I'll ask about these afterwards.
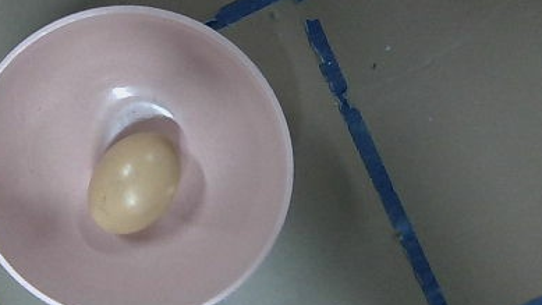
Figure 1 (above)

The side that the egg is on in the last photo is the left.
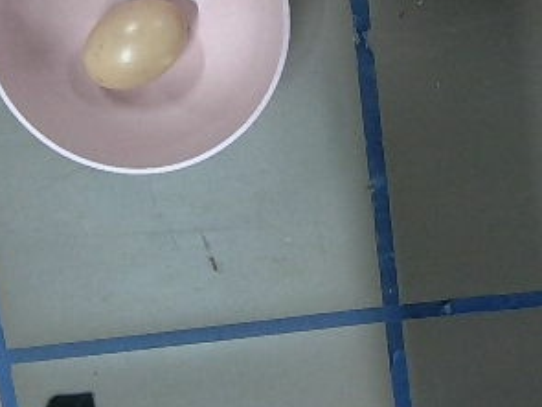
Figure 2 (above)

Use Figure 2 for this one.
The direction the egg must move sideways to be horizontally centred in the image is right.
